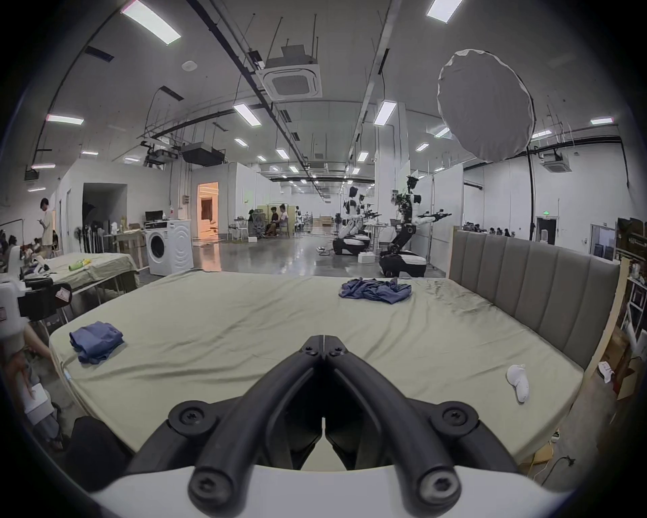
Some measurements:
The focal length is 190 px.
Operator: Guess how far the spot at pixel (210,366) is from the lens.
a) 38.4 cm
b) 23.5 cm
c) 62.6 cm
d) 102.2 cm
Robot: a) 38.4 cm
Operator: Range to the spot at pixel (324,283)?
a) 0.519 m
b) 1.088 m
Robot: b) 1.088 m
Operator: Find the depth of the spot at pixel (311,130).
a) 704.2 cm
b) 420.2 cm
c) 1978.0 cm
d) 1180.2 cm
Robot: a) 704.2 cm
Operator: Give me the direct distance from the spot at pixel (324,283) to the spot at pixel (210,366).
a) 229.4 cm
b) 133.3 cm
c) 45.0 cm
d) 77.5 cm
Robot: d) 77.5 cm
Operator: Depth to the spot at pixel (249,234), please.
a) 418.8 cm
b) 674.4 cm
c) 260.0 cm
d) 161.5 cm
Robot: b) 674.4 cm
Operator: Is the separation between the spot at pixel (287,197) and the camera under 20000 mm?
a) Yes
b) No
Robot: a) Yes
